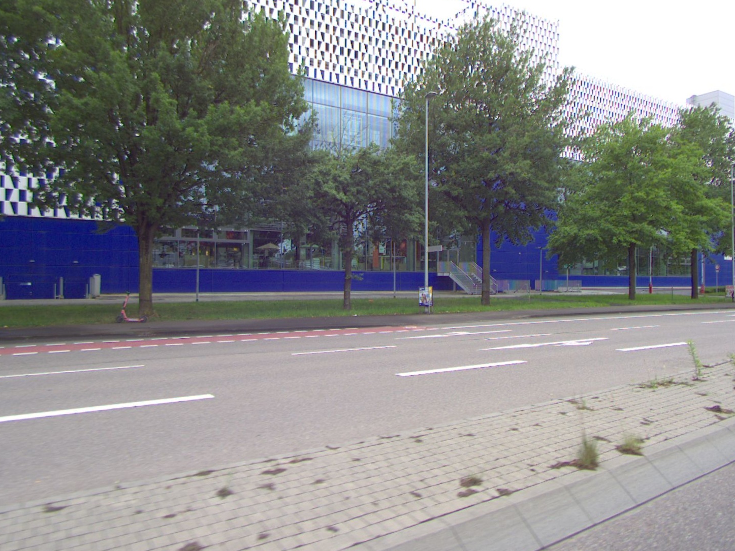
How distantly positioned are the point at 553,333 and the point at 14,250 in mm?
30933

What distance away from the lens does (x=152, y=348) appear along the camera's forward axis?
11544 mm

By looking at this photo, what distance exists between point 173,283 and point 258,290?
239 inches

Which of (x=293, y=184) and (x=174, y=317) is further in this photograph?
(x=293, y=184)

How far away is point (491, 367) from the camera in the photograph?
28.0 feet

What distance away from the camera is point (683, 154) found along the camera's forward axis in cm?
3875

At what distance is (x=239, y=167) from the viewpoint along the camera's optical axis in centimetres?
2027

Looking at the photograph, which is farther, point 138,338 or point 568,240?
point 568,240

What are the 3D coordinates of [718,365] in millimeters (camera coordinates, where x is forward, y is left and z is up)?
(7785, -5146, -1277)

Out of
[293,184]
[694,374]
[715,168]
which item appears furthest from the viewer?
[715,168]

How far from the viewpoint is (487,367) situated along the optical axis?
8.74m

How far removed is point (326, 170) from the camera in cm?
2370

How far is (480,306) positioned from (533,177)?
7.30 m

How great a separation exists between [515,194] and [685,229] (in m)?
17.0

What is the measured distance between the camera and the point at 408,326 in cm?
1749

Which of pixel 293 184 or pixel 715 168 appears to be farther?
pixel 715 168

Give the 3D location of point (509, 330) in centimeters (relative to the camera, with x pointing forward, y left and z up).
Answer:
(1572, -432, -163)

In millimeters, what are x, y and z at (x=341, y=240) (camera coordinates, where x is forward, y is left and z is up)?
(30061, 1643, 1995)

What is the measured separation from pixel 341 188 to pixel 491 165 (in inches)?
361

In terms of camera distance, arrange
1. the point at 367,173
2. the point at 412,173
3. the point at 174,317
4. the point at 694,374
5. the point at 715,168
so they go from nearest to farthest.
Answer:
the point at 694,374 < the point at 174,317 < the point at 367,173 < the point at 412,173 < the point at 715,168

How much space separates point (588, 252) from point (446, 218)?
59.6 ft

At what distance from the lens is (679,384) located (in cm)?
629

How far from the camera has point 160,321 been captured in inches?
726
